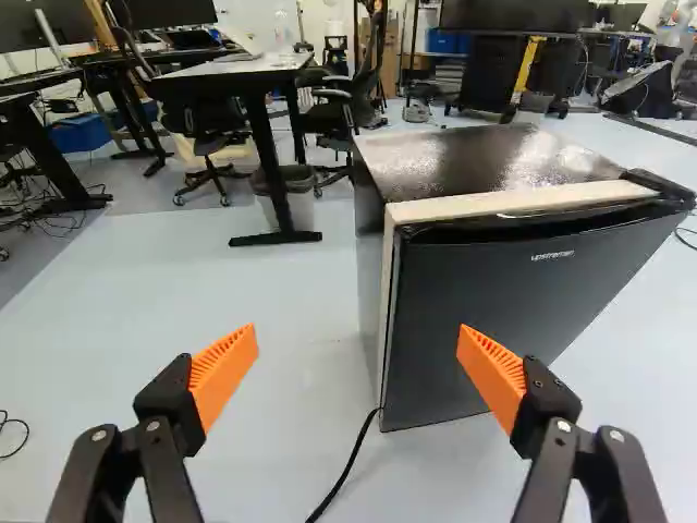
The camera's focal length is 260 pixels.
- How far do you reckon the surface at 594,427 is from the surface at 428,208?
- Roughly 102.0 cm.
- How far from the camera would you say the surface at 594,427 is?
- Roughly 83.6 cm.
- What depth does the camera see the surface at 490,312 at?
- Roughly 45.9 cm.
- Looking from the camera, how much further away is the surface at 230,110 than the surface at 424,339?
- Roughly 115.2 cm.
